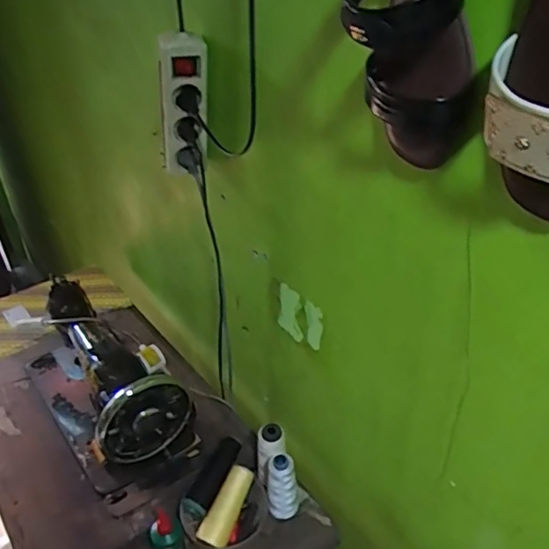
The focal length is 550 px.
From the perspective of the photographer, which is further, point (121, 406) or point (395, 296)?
point (121, 406)

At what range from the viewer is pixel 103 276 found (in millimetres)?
1272

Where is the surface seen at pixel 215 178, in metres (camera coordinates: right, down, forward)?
(-0.084, -0.136, 0.780)

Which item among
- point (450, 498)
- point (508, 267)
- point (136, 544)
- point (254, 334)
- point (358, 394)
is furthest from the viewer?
point (254, 334)

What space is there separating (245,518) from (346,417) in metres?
0.213

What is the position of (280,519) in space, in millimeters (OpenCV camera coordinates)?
(8, 361, 814)

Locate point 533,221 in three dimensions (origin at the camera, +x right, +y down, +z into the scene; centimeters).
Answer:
(19.1, -3.9, 40.7)

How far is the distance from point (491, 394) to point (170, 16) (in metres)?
0.532

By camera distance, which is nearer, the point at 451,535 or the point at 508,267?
the point at 508,267

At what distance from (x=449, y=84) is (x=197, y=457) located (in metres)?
0.704

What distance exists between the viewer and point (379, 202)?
1.794 ft

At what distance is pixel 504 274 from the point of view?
18.02 inches

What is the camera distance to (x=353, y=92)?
19.46 inches

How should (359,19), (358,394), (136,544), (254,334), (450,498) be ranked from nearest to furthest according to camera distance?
(359,19)
(450,498)
(358,394)
(136,544)
(254,334)

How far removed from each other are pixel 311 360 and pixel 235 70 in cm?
40.1

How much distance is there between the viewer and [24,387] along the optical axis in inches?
39.97

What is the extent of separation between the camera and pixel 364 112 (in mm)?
492

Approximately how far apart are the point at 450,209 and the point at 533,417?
0.657 feet

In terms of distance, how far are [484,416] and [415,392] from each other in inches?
3.10

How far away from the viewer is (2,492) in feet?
2.708

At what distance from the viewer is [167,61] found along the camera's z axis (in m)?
0.621

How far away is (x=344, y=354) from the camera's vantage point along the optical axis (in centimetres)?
71.6

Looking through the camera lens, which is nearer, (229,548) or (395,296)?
(395,296)
